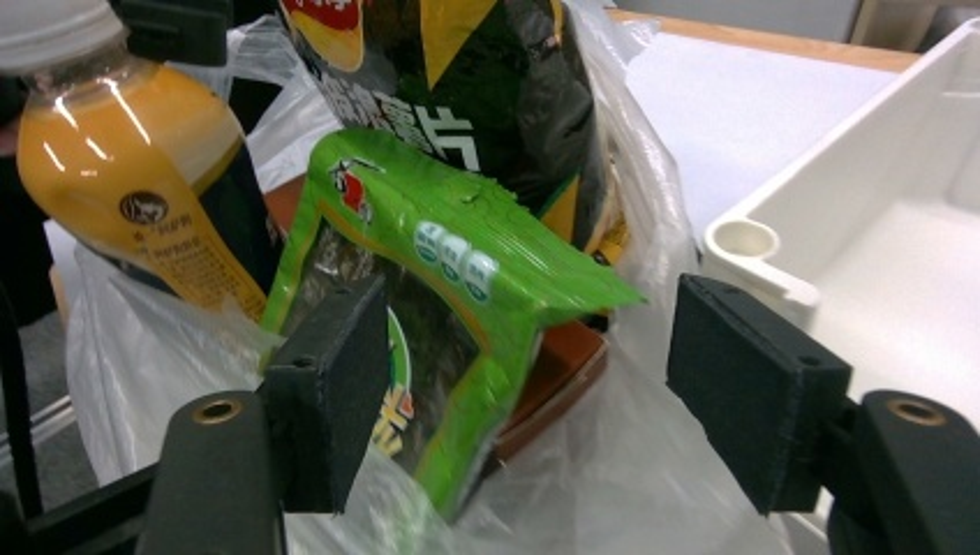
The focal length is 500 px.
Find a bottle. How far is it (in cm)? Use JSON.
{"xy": [135, 163], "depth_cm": 13.4}
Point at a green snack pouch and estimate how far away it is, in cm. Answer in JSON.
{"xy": [403, 218], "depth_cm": 13.0}
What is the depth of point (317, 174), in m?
0.155
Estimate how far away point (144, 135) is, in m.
0.135
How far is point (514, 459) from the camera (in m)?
0.149
